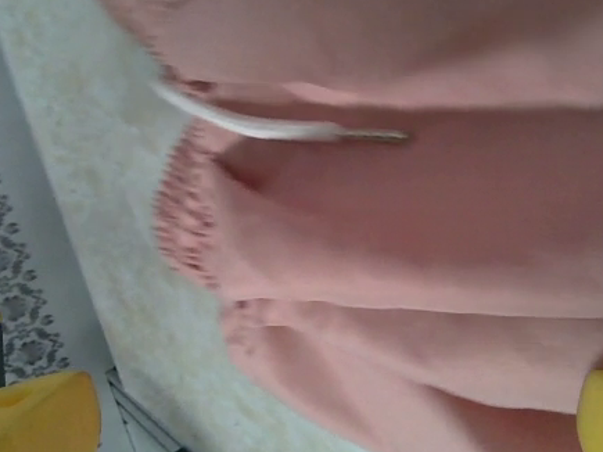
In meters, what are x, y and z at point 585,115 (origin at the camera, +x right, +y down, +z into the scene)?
(0.048, -0.018, 0.087)

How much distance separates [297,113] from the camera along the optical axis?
14.3cm

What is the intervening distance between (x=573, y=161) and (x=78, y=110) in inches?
16.61

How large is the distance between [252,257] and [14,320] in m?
0.613

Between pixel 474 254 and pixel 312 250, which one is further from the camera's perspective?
pixel 312 250

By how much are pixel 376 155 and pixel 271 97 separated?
38 mm

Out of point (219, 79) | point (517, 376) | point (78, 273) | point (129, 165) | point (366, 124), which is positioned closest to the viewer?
point (517, 376)

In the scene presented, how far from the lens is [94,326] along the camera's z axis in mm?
715

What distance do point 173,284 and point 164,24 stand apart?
0.885 ft

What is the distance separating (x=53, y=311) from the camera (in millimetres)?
685

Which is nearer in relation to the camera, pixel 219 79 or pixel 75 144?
pixel 219 79

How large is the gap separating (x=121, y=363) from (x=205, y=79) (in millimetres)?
545

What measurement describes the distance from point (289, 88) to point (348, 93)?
21 millimetres

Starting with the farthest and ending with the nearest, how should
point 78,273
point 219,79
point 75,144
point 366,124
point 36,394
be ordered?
point 78,273 → point 75,144 → point 219,79 → point 366,124 → point 36,394

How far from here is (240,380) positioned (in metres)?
0.366

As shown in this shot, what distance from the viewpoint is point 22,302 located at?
2.177 ft

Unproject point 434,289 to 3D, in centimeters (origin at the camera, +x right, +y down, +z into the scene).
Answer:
(2.6, 1.2, 10.7)

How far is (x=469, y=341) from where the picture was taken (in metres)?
0.113

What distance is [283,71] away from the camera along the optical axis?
133mm

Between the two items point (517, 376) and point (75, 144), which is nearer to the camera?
point (517, 376)

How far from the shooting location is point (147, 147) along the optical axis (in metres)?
0.352

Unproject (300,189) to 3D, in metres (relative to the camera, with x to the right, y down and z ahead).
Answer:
(0.000, -0.010, 0.143)

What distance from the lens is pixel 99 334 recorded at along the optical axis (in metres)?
0.720
